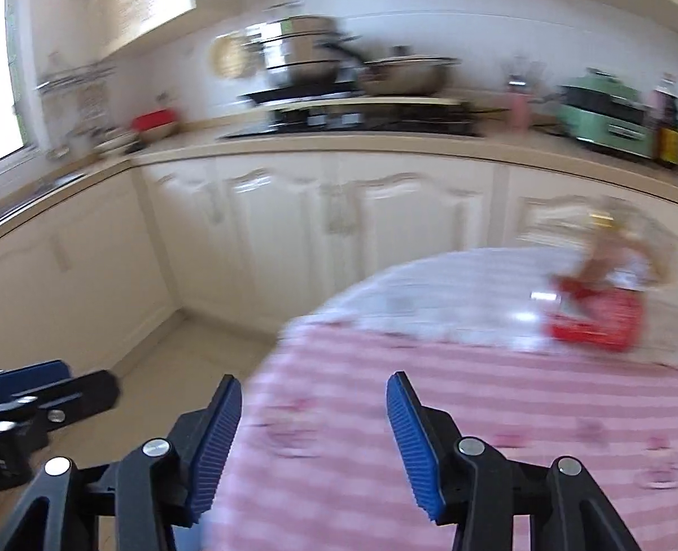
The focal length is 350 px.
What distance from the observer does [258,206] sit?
3.264ft

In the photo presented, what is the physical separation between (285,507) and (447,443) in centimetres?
15.0

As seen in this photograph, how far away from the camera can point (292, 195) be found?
925mm

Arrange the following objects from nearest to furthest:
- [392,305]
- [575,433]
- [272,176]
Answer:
[575,433] < [392,305] < [272,176]

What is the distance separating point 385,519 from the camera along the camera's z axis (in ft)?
0.55

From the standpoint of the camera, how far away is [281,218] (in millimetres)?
980

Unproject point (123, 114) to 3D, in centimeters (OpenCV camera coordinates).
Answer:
(-115.0, -90.2, 149.3)

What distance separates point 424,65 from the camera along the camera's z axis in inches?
31.64

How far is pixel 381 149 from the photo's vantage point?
758 millimetres

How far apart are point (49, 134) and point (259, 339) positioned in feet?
4.70

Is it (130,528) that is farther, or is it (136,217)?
(136,217)

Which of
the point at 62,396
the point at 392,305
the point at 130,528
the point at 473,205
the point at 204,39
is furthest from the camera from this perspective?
the point at 204,39

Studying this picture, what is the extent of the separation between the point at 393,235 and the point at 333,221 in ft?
0.54

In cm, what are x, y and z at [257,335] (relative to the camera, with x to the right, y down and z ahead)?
(-32.6, 23.7, 135.5)

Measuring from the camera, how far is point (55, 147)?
1176mm

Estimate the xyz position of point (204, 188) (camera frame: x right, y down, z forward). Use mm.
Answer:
(-428, -284, 1043)

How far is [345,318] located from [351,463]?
0.498ft

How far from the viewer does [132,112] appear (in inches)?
60.59

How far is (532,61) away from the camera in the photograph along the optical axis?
35.30 inches

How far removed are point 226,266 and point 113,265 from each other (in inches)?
17.64

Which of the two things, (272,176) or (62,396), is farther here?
(272,176)

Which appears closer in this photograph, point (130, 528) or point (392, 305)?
point (130, 528)

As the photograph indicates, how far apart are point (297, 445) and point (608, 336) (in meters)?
0.26
